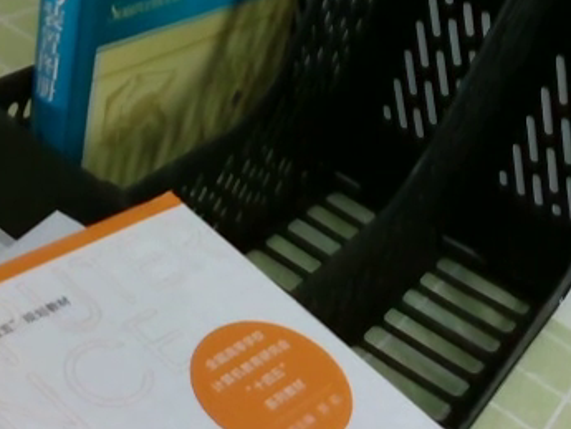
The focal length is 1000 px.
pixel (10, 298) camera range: 29.0 cm
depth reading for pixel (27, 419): 25.9 cm
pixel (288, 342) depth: 30.5 cm
